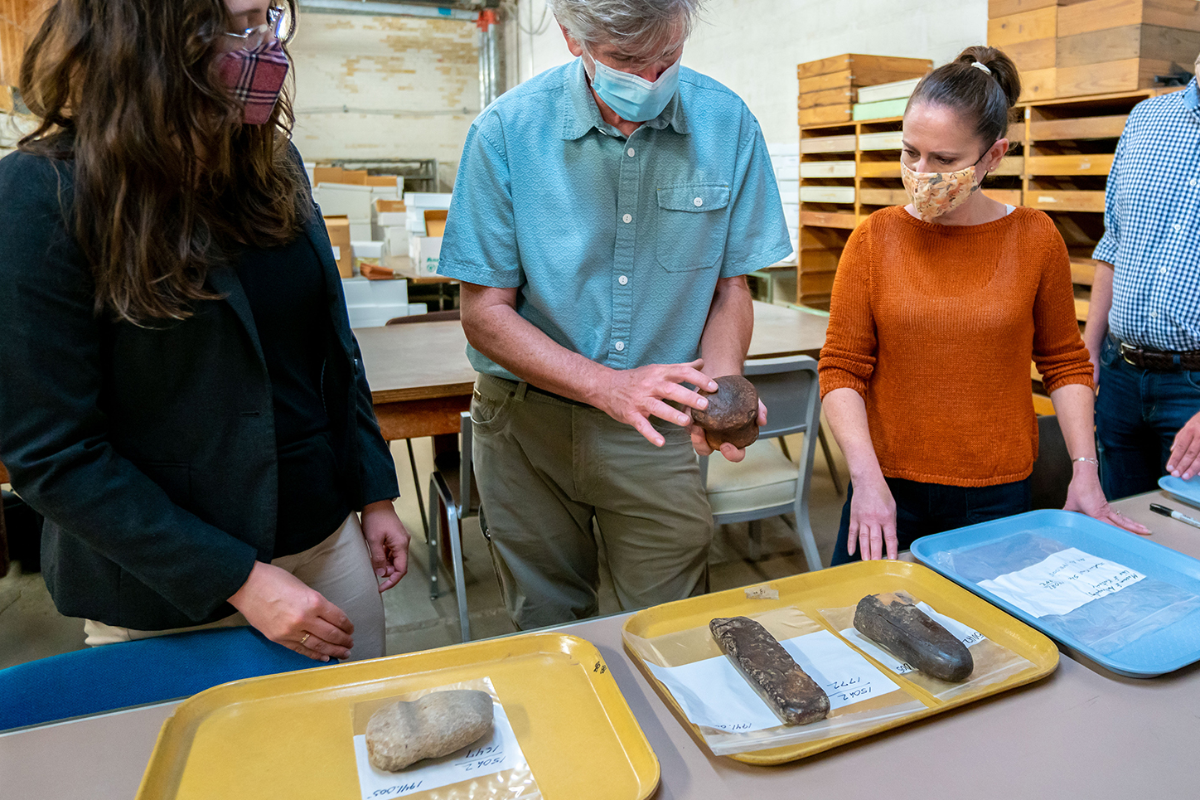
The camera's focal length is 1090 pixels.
Prompt: Estimate the camera's range to the handwritten label card at (x=745, y=705).
Response: 0.995 m

Prompt: Find the depth of the spot at pixel (x=63, y=686).
Response: 1.147 m

Prompt: Which one's nearer, the clear plastic bag at (x=738, y=696) or the yellow tray at (x=841, y=595)?
Response: the clear plastic bag

Prompt: the depth at the spot at pixel (x=173, y=90)?
Response: 1.147 m

Prompt: Depth to the spot at pixel (x=592, y=714), please.
Response: 0.981 m

Prompt: Let me check the distance from the spot at pixel (x=592, y=714) to the yellow tray at (x=841, y=595).
Response: 0.347 m

Prompt: Camera-to-spot at pixel (x=589, y=184) range?
Response: 1.585 m

